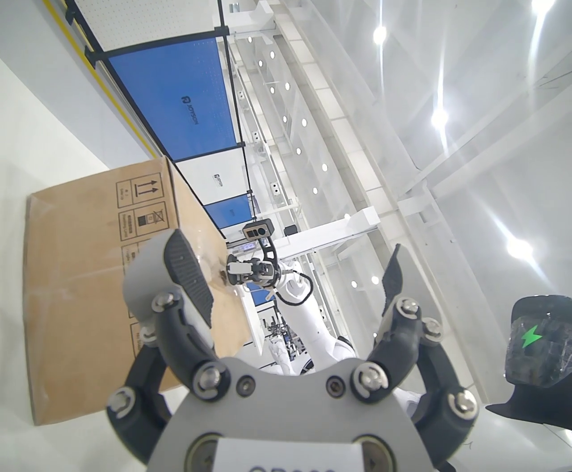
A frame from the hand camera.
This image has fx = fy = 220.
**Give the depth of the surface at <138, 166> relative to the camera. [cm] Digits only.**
23.3

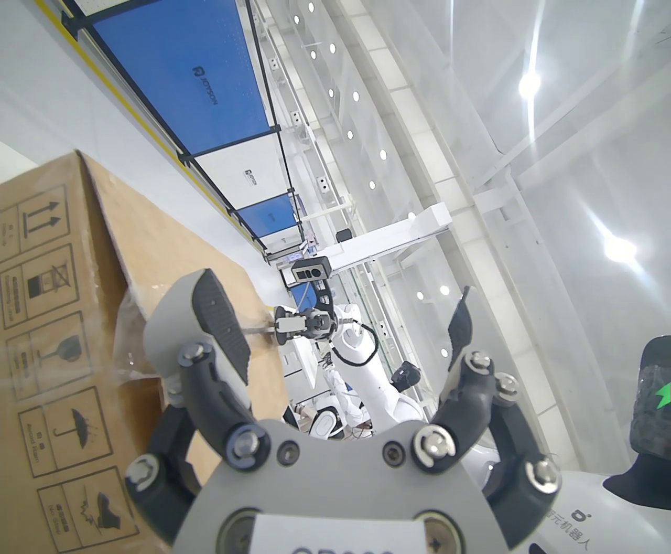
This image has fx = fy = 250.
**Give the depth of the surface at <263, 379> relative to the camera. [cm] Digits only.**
32.2

